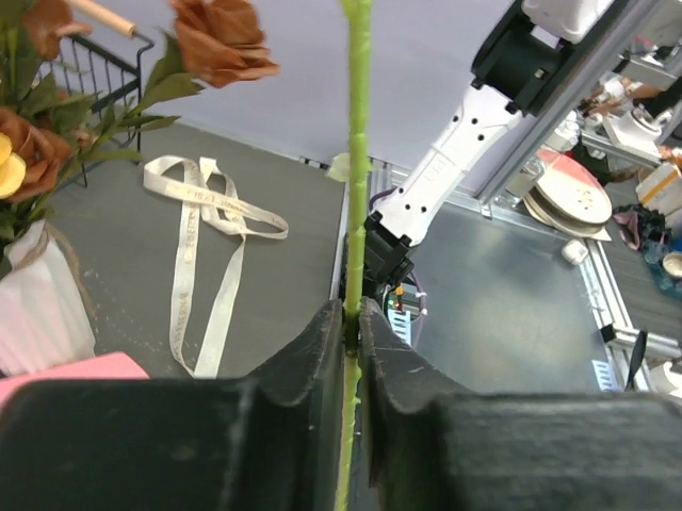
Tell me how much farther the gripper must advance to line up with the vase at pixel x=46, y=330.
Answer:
around 90 mm
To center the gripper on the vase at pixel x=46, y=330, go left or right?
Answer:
left
